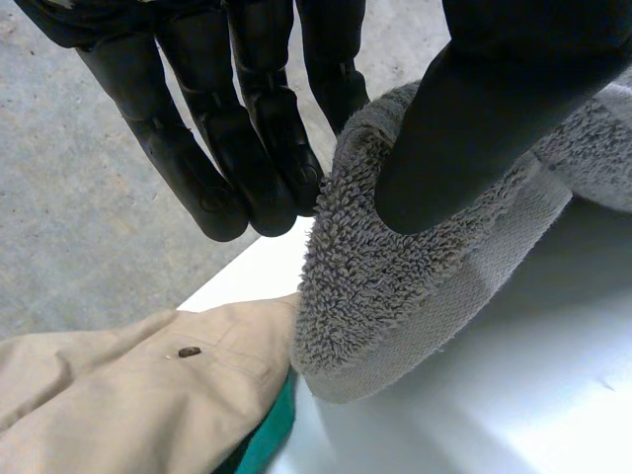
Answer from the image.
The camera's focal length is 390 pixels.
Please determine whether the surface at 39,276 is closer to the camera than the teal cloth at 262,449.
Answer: no
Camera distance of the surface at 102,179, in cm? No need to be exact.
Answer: about 52 centimetres
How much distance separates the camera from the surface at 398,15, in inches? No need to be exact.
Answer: about 23 inches
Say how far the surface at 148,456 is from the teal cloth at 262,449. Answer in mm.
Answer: about 65 millimetres
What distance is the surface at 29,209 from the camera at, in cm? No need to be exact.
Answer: about 50 centimetres
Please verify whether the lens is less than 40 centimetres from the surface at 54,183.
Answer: no
